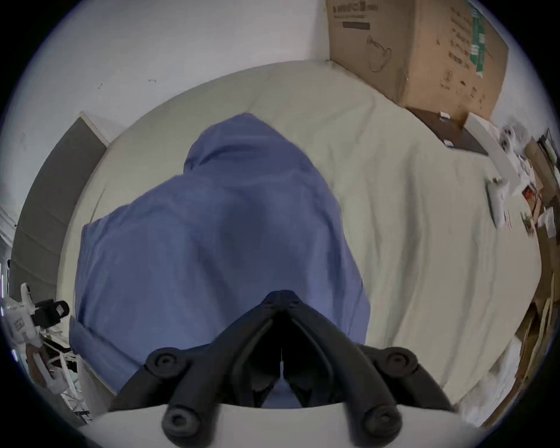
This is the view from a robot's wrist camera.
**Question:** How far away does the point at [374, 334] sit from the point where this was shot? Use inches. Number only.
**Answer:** 4.8

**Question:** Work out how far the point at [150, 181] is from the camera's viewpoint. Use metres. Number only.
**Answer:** 0.271

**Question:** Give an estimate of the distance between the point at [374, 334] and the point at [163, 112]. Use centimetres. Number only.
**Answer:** 91.7

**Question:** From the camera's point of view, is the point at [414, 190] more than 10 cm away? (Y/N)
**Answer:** Y.

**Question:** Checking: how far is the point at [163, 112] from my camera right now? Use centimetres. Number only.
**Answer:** 49.8

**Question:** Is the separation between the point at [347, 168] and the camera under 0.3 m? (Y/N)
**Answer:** Y.

